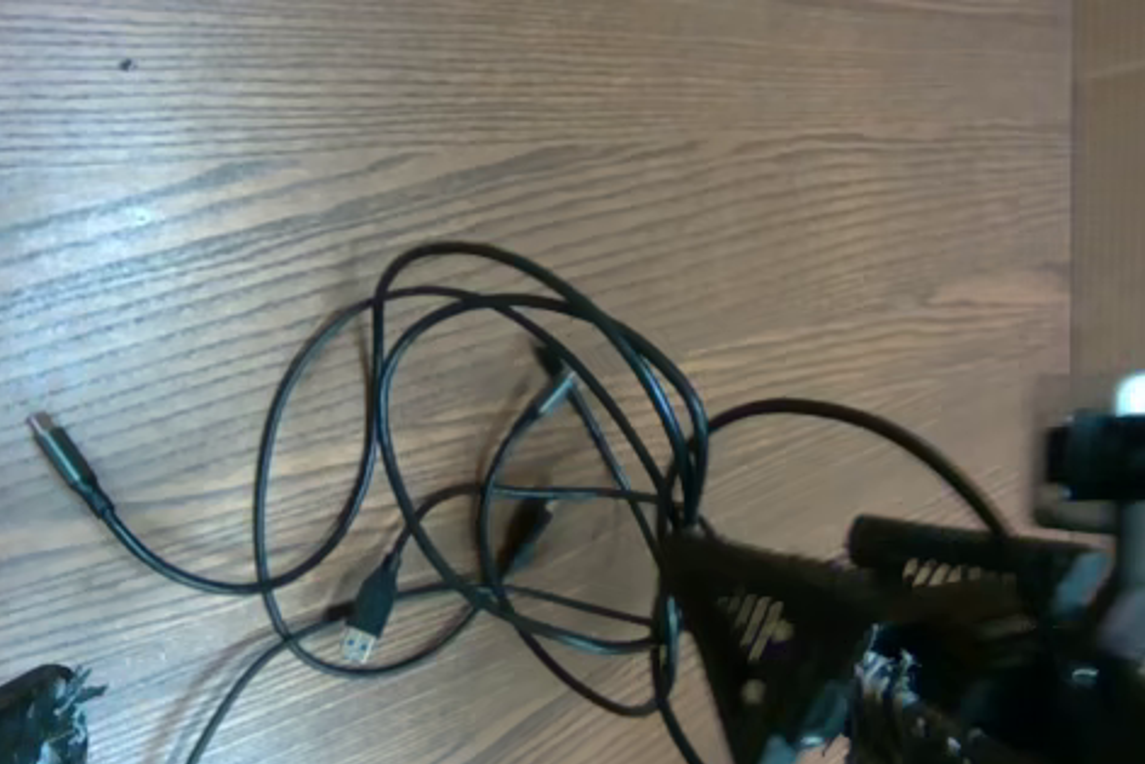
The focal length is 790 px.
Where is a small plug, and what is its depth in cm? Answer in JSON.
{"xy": [382, 585], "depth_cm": 36.1}
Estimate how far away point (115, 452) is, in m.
0.298
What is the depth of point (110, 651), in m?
0.303
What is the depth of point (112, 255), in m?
0.291
